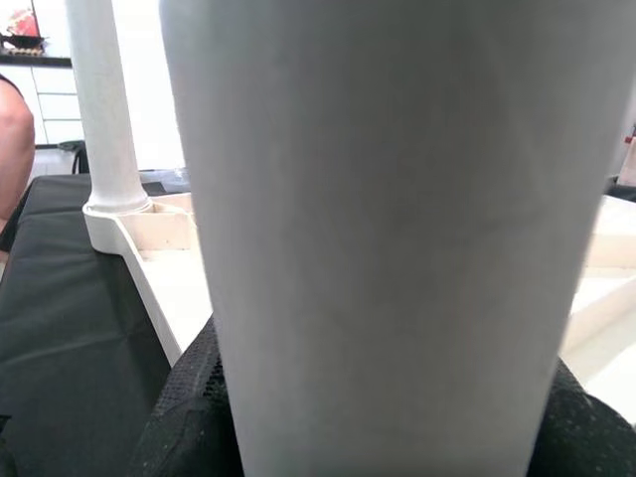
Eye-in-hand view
If I'm looking through this camera, how far away is the point at (238,295)? Approximately 5.5 cm.
How far is the leg at (397,229) away from the point at (101,335)? Around 25.6 cm, point to point.
Given the point at (51,397) and the point at (445,68), return the one closer to the camera. The point at (445,68) is nearer.
